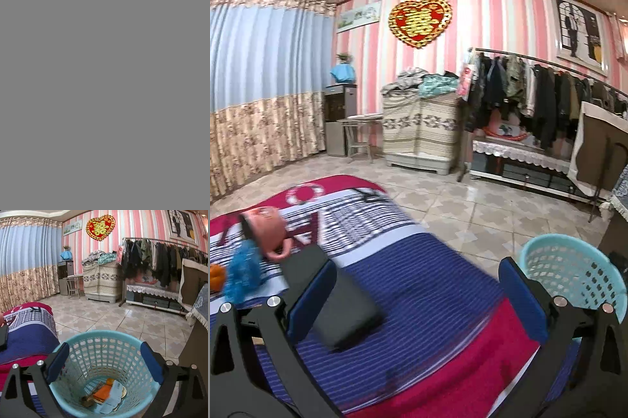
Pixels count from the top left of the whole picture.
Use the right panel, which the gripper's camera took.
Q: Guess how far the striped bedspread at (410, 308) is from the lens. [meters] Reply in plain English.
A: From the lens, the striped bedspread at (410, 308) is about 0.21 m away.
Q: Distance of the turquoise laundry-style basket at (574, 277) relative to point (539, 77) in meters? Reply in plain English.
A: Point (539, 77) and the turquoise laundry-style basket at (574, 277) are 1.74 m apart.
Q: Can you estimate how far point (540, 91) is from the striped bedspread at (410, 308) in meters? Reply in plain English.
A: A straight line from the striped bedspread at (410, 308) to point (540, 91) would be 1.87 m long.
